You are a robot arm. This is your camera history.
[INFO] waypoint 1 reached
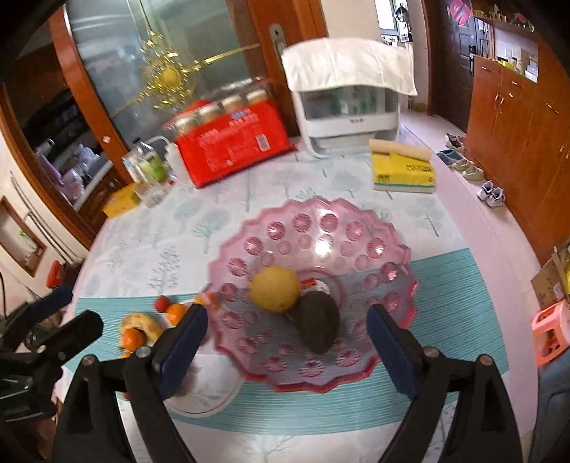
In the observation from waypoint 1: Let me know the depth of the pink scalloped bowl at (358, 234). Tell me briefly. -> Roughly 31.4 centimetres.
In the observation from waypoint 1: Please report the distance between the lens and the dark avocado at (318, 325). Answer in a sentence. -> Its depth is about 22.7 centimetres.
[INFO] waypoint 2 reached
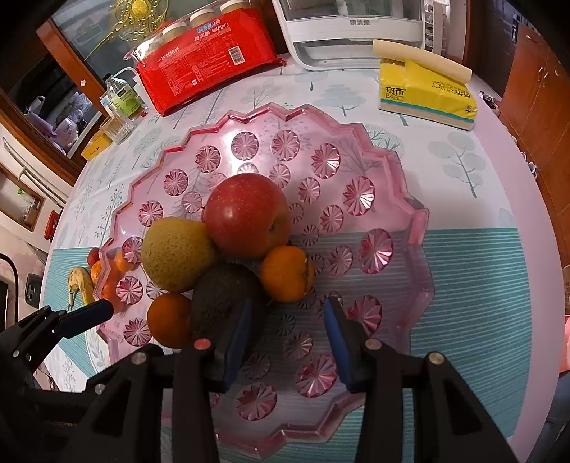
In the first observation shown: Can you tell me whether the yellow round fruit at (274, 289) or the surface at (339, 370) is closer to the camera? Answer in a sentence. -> The surface at (339, 370) is closer to the camera.
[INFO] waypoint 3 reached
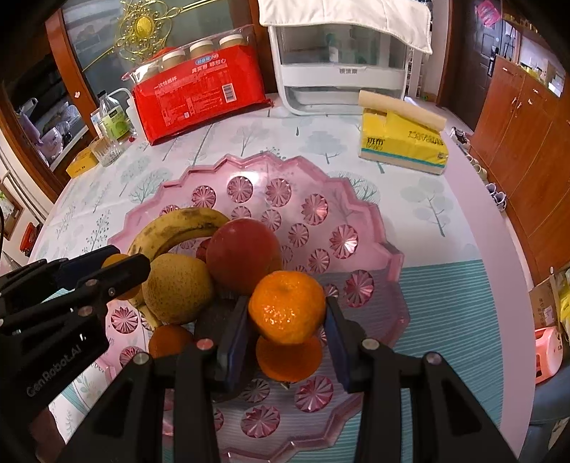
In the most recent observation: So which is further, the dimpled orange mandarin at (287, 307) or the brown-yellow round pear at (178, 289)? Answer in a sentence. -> That's the brown-yellow round pear.
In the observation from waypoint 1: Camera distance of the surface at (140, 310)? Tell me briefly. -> 35.9 centimetres.
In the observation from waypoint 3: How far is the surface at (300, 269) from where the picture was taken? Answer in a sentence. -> The surface at (300, 269) sits about 20.3 centimetres away.
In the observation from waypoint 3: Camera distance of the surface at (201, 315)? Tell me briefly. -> Depth: 15.0 centimetres.
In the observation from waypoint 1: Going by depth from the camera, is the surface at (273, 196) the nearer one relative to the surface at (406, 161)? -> no
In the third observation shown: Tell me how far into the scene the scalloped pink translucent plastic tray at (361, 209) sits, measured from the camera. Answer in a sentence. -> It's about 17.0 centimetres away.
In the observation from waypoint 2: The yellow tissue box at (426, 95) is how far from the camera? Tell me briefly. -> Estimated at 18.8 centimetres.
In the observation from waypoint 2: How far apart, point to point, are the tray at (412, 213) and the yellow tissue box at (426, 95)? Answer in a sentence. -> They're about 20.4 centimetres apart.
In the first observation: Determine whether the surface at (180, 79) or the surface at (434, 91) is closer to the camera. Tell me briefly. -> Going with the surface at (180, 79).
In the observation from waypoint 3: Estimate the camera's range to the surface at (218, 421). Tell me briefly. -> Roughly 10.7 centimetres.
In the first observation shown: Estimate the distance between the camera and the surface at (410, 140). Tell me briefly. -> 52.9 centimetres, roughly.
